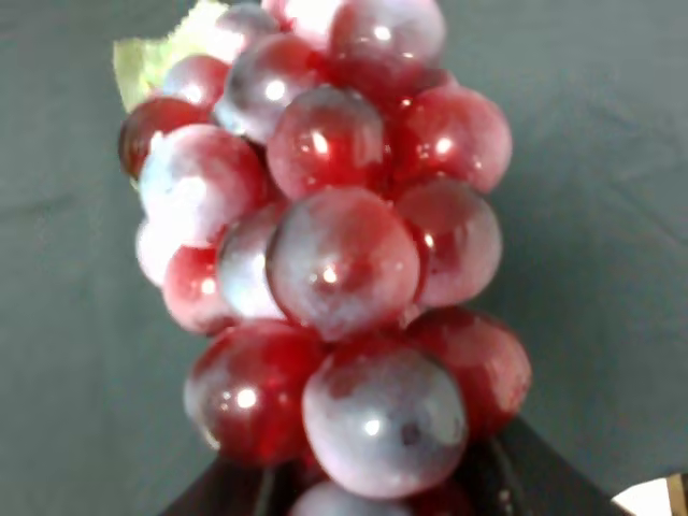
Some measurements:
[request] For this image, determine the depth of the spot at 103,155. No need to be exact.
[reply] 0.34 m
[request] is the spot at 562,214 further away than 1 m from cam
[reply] no
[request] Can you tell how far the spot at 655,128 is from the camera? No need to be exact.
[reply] 0.43 m
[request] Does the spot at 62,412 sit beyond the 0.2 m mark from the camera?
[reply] yes
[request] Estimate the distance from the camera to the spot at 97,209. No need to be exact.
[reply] 0.34 m
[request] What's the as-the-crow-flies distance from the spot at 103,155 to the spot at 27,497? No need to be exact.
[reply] 0.19 m
